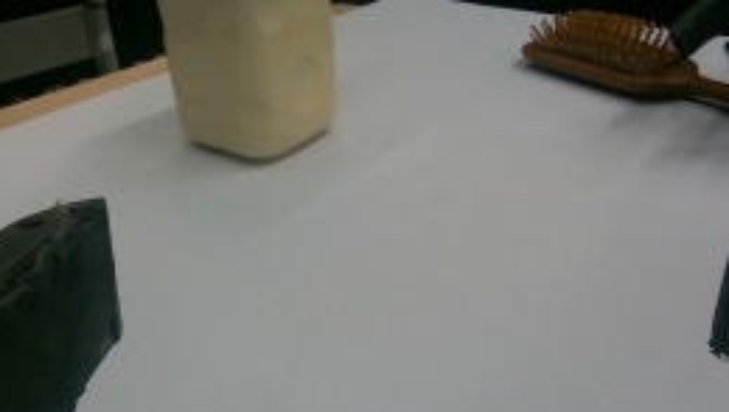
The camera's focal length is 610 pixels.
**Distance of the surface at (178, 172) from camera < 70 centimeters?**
yes

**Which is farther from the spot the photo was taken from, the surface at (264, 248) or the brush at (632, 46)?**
the brush at (632, 46)

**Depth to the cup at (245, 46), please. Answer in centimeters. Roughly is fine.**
about 33 centimeters

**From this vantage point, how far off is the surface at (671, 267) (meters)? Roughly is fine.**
about 0.28 meters

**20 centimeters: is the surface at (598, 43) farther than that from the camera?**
yes

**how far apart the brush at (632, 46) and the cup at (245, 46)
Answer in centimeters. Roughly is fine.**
about 29 centimeters

